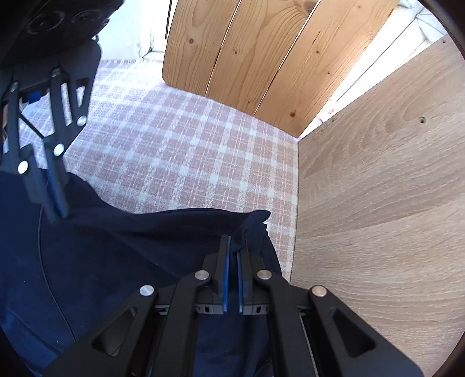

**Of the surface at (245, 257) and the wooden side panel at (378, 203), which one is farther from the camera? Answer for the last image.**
The wooden side panel at (378, 203).

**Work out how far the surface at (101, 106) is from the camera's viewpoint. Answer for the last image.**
22.6 centimeters.

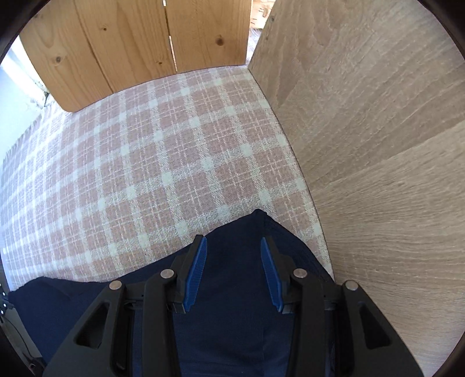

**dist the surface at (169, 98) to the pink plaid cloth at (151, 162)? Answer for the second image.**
8.5 centimeters.

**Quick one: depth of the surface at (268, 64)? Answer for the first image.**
21.3 centimeters.

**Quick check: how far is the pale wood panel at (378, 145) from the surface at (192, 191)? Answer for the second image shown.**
16.3 centimeters.

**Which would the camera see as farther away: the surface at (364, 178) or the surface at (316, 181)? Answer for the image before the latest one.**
The surface at (316, 181).

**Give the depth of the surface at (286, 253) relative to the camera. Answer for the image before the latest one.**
23.3 centimeters.

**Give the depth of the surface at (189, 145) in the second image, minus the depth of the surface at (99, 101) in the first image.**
-5.0 centimeters.

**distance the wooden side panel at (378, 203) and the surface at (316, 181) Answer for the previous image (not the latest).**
10.8 centimeters.

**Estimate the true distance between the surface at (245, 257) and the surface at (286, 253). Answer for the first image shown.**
16.5 centimeters.

